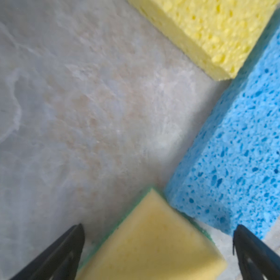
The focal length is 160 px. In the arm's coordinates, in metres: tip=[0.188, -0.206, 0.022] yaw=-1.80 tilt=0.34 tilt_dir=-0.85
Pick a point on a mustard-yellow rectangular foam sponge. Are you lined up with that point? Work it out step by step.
Mustard-yellow rectangular foam sponge: at (148, 250)
Going straight down, the gripper lands at: (158, 231)
Gap right in the image: about -0.008 m
Gap up in the image: about -0.003 m
Image right, in the arm's axes = (cos(yaw), sin(yaw)) = (cos(-1.80), sin(-1.80)) = (-0.227, -0.974)
Image up, in the arm's axes = (-sin(yaw), cos(yaw)) = (0.974, -0.227)
Move = gap right * image right + gap up * image up = -0.008 * (-0.227, -0.974) + (-0.003) * (0.974, -0.227) = (-0.001, 0.008) m
New position = tip + move = (0.188, -0.206) + (-0.001, 0.008) = (0.187, -0.198) m
Length of the move = sqrt((-0.001)^2 + 0.008^2) = 0.008 m
Lined up (within 0.02 m)? 0.008 < 0.02, so yes
